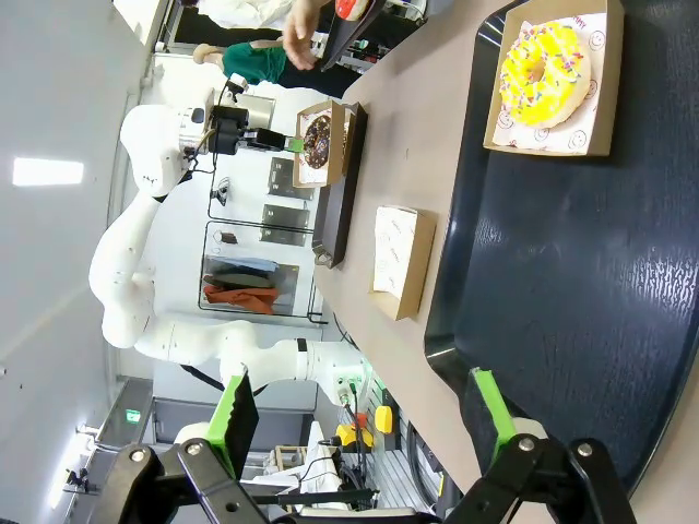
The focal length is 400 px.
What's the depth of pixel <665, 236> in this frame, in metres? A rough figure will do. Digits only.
0.19

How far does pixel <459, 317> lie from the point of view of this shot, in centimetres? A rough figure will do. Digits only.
40

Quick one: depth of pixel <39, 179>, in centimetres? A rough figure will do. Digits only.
204

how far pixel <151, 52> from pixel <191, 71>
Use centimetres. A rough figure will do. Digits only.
59

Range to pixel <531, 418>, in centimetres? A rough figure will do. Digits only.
28

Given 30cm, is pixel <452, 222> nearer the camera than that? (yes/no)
No.

